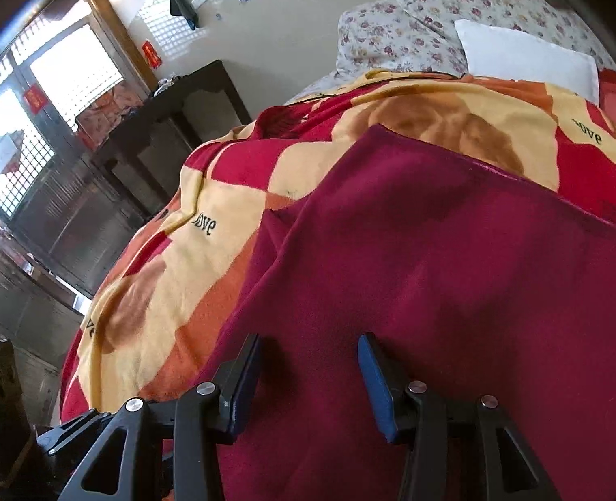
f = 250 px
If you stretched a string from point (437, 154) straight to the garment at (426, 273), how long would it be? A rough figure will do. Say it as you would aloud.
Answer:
Three inches.
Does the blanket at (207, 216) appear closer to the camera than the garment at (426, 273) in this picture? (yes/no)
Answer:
No.
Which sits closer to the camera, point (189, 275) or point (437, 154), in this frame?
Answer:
Point (437, 154).
